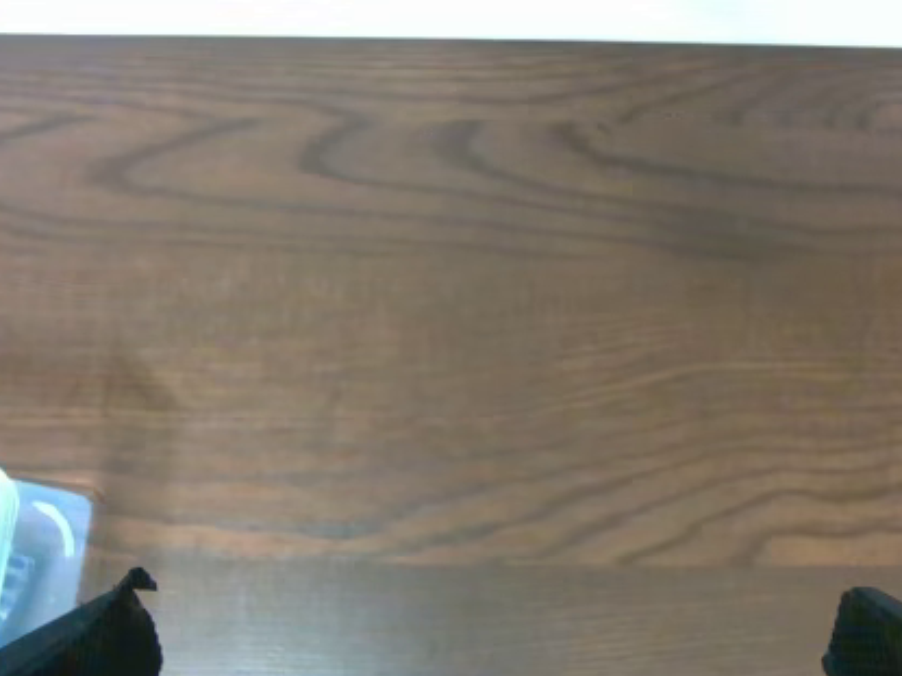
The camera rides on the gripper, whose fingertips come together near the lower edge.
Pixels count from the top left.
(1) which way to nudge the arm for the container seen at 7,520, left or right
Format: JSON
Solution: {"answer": "left"}
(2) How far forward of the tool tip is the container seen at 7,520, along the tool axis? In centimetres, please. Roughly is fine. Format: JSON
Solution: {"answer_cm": 20}
